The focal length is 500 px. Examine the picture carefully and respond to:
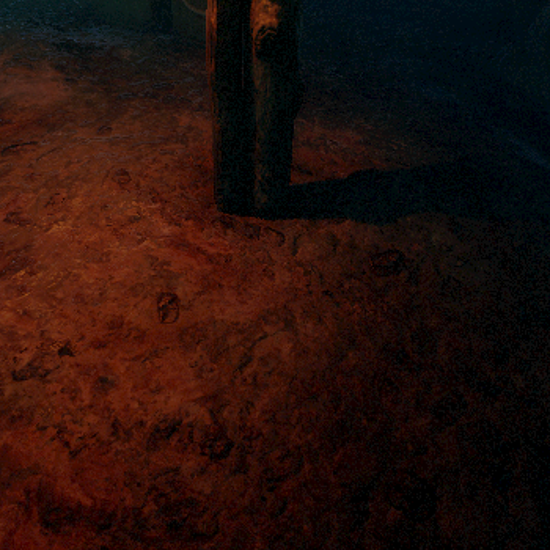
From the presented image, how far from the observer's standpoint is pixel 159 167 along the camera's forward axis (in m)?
3.94

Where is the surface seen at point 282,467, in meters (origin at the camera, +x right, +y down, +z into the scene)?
(0.03, 0.86, 2.38)

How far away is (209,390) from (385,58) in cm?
493

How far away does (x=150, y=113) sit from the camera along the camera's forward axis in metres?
4.65

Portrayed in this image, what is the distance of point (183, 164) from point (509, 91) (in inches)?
152

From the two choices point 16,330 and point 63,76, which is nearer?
point 16,330

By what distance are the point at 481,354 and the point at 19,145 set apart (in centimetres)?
381

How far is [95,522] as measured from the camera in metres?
2.19

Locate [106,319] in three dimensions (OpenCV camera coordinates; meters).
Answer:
(-0.94, 0.23, 2.86)

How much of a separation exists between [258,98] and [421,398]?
1954 millimetres

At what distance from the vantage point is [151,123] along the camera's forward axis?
451 centimetres

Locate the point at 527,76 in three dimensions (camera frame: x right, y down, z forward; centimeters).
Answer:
(279, -221, 533)

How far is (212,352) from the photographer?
2772 millimetres

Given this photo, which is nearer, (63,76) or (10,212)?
(10,212)

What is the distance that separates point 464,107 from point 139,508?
4772mm

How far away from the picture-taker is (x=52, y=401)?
2519 mm

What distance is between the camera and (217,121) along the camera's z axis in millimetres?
3107

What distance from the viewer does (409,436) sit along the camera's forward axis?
2.54 m

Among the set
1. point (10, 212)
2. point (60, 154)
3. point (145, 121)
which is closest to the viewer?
point (10, 212)

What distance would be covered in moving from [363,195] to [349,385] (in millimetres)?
1722

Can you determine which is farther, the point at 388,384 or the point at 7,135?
the point at 7,135

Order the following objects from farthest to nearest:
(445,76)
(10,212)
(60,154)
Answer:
(445,76) > (60,154) > (10,212)

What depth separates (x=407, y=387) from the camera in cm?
271
